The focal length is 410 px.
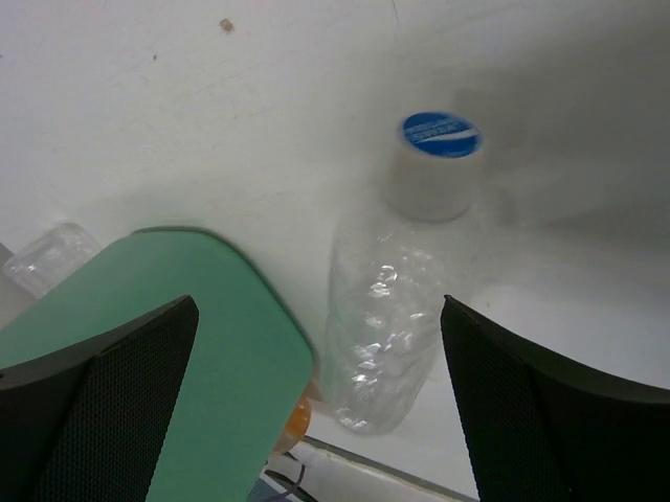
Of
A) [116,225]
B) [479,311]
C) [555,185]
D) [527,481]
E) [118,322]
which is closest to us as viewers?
[527,481]

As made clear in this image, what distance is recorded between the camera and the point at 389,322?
26.1 cm

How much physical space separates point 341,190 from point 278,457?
72.3 cm

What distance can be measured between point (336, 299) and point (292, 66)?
6.01 inches

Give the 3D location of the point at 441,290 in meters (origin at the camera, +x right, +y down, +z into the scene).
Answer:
(0.058, 0.018, 0.224)

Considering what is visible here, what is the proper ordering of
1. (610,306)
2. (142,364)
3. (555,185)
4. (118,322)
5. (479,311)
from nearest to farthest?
(142,364) < (555,185) < (610,306) < (479,311) < (118,322)

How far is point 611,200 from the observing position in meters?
0.146

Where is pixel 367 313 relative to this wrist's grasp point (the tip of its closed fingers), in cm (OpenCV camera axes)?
(2.7, 2.0, 11.6)

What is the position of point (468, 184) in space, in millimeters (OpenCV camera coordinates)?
(55, -30, 169)

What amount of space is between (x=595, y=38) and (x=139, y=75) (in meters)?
0.210

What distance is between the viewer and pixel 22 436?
6.8cm

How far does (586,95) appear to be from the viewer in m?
0.127

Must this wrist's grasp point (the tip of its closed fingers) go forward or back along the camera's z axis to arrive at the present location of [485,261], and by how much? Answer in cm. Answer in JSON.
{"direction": "forward", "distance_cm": 4.5}

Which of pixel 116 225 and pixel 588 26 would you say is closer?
pixel 588 26

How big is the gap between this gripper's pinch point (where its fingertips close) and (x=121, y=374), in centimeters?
6.9

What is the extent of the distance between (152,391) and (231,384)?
168 millimetres

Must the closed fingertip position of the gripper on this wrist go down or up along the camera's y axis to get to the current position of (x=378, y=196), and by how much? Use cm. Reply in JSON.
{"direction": "up", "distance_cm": 4.6}

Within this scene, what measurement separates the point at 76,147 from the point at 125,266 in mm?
103

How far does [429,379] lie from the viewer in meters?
0.300

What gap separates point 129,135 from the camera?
26.3 centimetres

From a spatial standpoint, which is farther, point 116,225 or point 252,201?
point 116,225

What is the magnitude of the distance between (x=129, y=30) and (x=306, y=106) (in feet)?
0.331

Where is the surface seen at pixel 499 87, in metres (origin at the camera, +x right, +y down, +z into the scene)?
(0.056, -0.058, 0.137)

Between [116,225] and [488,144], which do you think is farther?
[116,225]

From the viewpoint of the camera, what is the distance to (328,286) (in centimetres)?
27.6

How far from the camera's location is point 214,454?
0.855ft

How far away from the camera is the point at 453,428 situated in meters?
0.341
